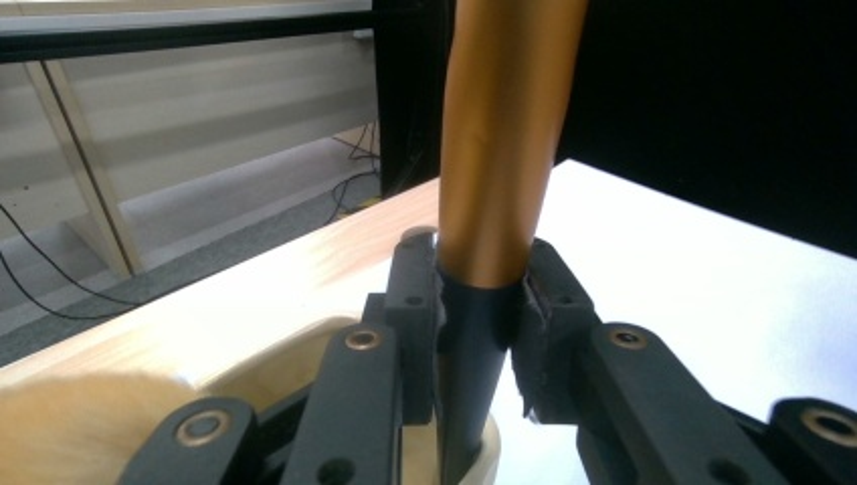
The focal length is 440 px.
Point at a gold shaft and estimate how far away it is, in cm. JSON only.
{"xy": [516, 39], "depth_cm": 6.2}
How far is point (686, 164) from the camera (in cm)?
87.8
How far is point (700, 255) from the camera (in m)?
0.400
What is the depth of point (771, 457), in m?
0.057
